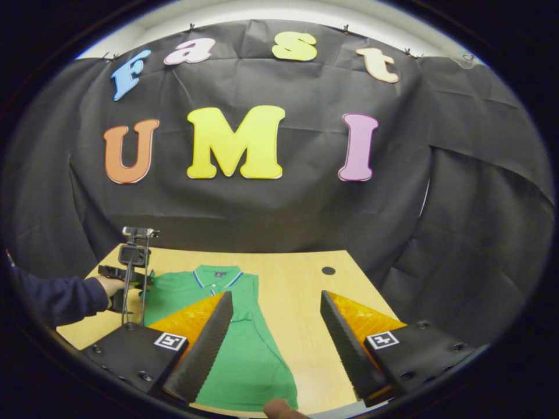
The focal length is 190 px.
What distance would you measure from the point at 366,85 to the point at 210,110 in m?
0.672

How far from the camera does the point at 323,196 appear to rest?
2.315 feet

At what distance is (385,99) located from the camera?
0.588 metres

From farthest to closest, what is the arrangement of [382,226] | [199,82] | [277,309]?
1. [382,226]
2. [199,82]
3. [277,309]

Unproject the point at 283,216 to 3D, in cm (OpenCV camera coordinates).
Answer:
(1.5, 2.9, 72.0)

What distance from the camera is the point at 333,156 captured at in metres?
0.656

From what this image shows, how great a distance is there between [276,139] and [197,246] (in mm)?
590

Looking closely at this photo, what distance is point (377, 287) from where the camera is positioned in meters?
0.920

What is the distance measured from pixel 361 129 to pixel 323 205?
38.9 centimetres

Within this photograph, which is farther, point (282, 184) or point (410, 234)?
point (410, 234)

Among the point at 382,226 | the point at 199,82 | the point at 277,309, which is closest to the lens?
the point at 277,309

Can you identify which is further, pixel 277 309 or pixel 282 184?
pixel 282 184

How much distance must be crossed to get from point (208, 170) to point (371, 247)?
0.818 metres

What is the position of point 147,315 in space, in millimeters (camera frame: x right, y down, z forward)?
(-377, 342, 341)

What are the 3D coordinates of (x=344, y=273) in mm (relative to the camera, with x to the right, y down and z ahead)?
(255, 280, 656)

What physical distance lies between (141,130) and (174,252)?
24.61 inches

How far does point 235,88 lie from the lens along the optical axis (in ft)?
1.827

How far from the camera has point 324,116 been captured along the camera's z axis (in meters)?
0.613

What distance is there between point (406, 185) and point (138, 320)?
1.160 meters

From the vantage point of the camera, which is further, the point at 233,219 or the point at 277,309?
the point at 233,219

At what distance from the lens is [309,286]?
583 mm

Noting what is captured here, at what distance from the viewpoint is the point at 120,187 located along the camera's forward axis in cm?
58.3

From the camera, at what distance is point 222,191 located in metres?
0.662
